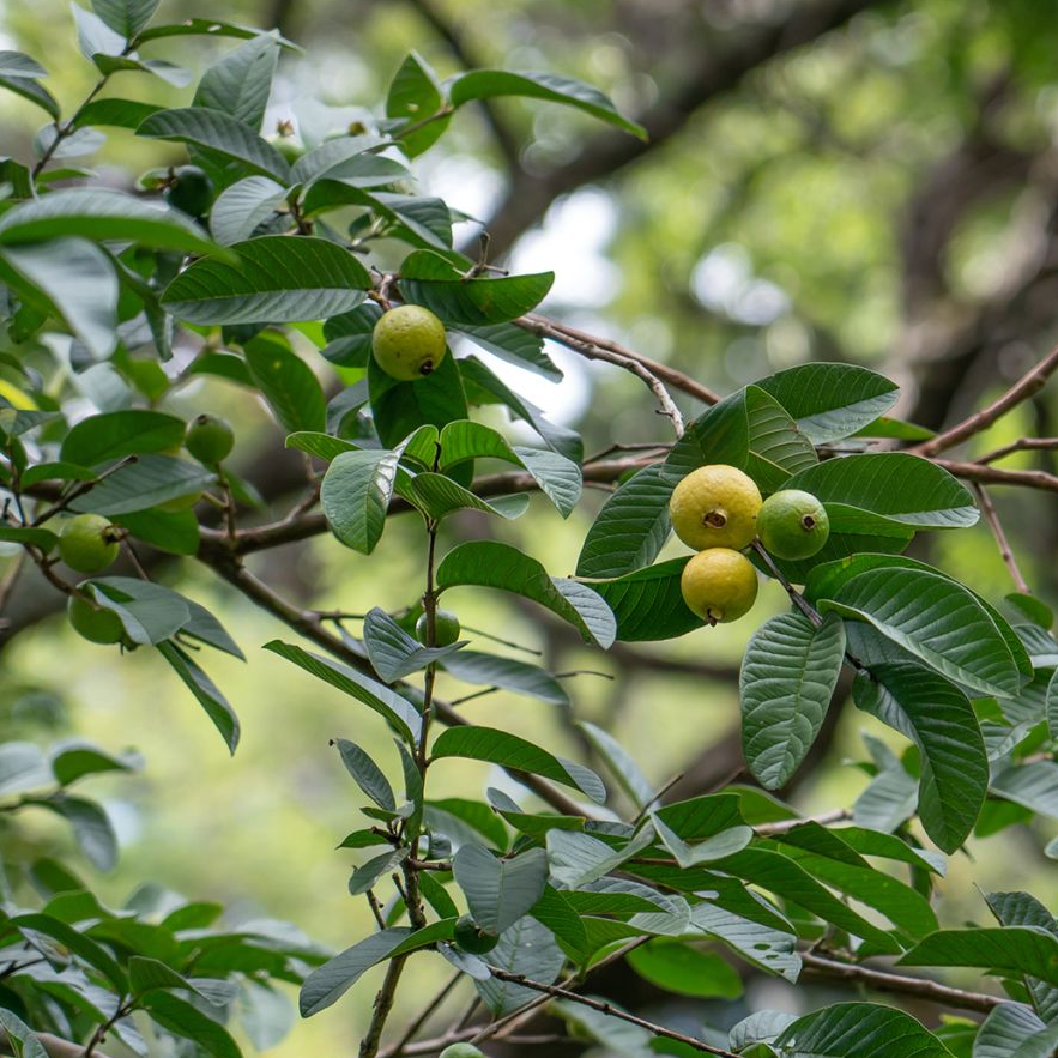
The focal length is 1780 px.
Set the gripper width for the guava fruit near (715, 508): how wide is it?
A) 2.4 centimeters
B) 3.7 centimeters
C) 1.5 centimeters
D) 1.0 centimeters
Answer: B
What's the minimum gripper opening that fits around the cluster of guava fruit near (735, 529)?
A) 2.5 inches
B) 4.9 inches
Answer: A
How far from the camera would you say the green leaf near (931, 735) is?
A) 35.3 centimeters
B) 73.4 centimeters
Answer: B
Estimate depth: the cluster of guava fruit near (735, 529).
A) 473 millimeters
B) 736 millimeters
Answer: B
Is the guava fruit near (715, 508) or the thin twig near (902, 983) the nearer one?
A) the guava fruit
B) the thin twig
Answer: A
